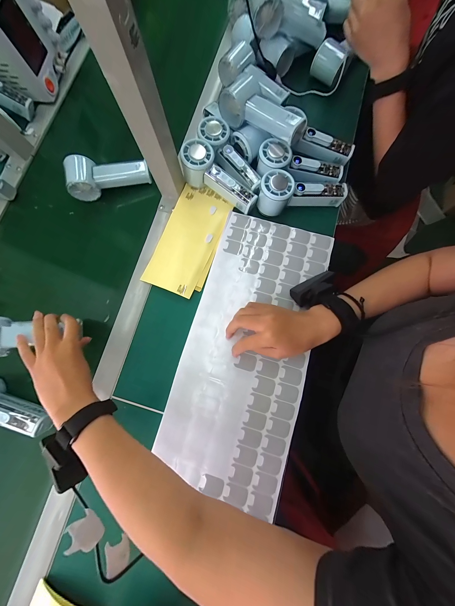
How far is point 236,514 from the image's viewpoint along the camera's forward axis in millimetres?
227

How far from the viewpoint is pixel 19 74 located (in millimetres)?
433

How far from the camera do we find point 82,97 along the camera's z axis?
0.551 meters

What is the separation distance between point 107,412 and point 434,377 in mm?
382

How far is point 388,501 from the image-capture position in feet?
0.667

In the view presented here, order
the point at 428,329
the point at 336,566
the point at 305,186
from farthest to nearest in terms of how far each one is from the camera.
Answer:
the point at 305,186, the point at 428,329, the point at 336,566

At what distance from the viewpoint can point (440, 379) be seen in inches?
8.30

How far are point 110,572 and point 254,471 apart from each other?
19.4 centimetres

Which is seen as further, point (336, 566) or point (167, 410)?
point (167, 410)

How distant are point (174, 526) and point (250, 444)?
5.74 inches

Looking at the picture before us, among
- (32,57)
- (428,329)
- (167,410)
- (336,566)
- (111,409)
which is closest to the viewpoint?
(336,566)

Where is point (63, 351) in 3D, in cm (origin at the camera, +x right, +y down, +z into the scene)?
(-23.4, 7.0, 31.4)

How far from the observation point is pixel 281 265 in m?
0.390

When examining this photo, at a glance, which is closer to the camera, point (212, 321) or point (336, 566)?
point (336, 566)

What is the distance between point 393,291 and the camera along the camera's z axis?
12.72 inches

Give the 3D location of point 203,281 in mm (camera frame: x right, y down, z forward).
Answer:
(-43, -39, 393)

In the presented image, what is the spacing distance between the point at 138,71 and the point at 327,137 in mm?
329

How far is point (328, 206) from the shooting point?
41.6 cm

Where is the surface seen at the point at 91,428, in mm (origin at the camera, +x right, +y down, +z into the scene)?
(-167, 155, 271)

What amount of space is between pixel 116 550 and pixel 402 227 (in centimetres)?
93.6

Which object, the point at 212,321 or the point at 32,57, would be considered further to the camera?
the point at 32,57

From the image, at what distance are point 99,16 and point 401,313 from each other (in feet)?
1.494

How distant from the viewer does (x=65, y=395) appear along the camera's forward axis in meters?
0.291
